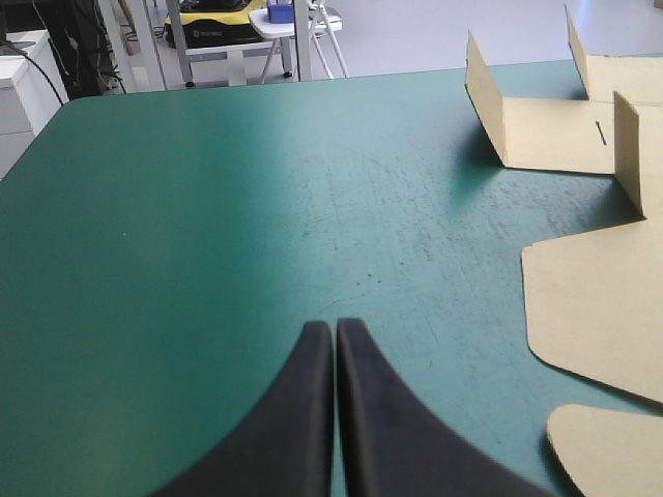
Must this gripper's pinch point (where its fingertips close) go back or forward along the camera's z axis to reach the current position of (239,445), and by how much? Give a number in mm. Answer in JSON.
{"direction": "back", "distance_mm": 50}

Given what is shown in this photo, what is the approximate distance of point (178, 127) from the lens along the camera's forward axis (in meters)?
0.65

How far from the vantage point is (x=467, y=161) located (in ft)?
1.78

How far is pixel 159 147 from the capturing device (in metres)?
0.60

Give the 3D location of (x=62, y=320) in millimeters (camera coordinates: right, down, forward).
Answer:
(-199, 73, 388)

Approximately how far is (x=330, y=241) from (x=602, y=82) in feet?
1.57

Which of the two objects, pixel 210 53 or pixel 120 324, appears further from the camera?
pixel 210 53

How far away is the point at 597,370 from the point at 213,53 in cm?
285.3

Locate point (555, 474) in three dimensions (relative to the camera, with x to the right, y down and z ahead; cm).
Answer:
(12.2, 13.5, 27.7)

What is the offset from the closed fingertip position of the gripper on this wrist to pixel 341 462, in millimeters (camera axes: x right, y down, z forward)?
(6, 103, 169)

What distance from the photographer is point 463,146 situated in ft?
1.87

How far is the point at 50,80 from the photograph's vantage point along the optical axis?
5.672 feet

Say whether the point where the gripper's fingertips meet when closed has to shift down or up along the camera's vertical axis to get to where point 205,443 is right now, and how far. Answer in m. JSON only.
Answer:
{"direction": "down", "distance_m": 0.098}

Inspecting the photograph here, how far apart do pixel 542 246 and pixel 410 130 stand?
0.23m

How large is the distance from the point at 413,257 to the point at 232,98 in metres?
0.40

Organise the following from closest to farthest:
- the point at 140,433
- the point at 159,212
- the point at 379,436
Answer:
1. the point at 379,436
2. the point at 140,433
3. the point at 159,212

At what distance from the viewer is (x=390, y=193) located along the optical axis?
50.3cm

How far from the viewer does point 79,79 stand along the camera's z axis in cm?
214.6

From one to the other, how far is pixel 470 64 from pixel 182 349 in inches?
16.14

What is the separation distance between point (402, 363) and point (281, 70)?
8.878ft

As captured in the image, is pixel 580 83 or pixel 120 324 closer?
pixel 120 324

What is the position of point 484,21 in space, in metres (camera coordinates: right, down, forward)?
(0.961, -1.241, 3.168)

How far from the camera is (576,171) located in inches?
20.32

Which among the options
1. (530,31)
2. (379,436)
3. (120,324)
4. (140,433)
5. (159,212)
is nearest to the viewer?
(379,436)

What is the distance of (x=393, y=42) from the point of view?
296.1 centimetres

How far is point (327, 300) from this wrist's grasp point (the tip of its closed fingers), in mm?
271

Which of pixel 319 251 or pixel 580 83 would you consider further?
pixel 580 83
